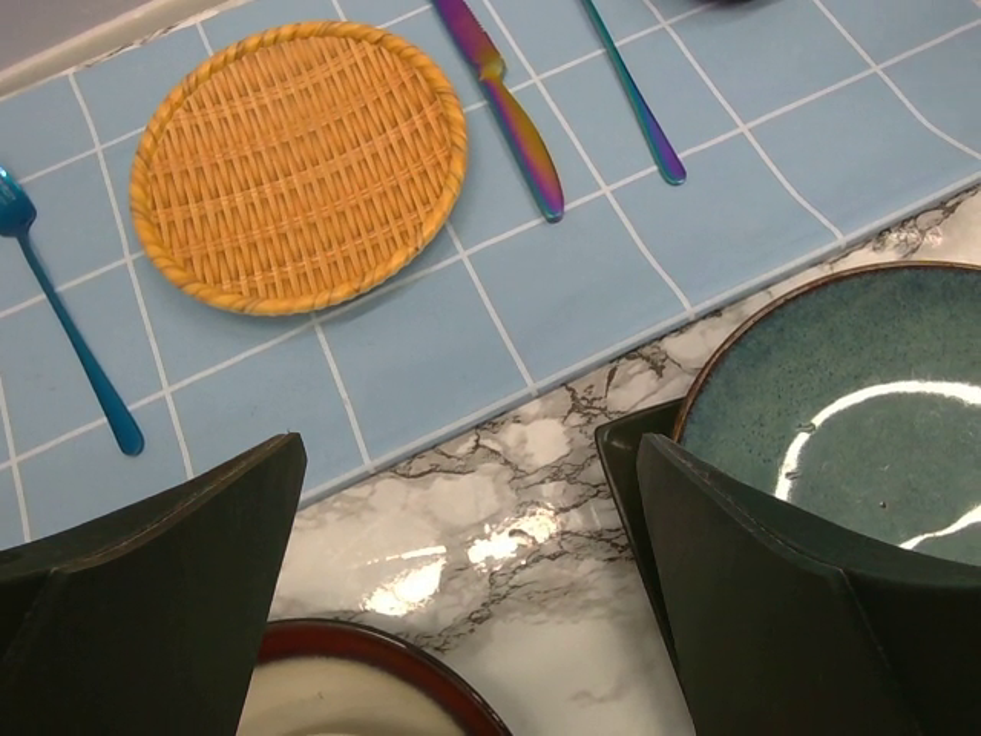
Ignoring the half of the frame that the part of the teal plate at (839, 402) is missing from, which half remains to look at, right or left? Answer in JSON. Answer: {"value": "right"}
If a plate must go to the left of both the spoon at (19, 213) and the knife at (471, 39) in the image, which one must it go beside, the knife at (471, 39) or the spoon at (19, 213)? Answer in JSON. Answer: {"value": "the spoon"}
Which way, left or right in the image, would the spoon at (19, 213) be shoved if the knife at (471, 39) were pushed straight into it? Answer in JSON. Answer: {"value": "left"}
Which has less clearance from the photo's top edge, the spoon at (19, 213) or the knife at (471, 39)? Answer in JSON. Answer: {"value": "the knife"}
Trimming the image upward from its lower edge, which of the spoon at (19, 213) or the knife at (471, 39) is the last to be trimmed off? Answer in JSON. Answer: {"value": "the knife"}
